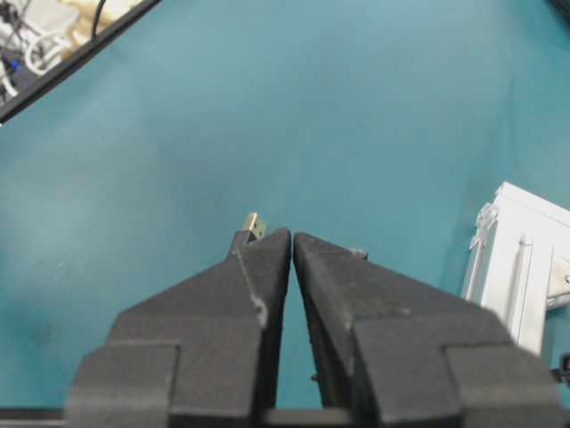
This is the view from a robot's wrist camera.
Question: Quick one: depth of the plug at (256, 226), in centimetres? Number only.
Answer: 27

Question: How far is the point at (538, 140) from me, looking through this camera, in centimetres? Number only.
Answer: 37

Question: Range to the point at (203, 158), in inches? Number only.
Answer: 12

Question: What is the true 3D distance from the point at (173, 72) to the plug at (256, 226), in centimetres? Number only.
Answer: 12

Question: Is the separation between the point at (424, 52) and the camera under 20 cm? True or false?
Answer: False

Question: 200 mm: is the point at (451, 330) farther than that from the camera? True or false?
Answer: False

